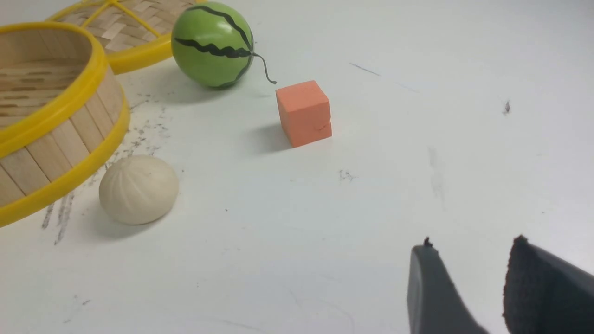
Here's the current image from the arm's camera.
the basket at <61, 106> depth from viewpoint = 30.5 centimeters
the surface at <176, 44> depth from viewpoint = 37.6 centimeters
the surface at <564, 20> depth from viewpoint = 45.0 centimeters
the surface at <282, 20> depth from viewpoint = 52.2 centimeters
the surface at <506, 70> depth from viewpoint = 39.3 centimeters
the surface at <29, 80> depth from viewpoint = 41.1 centimeters
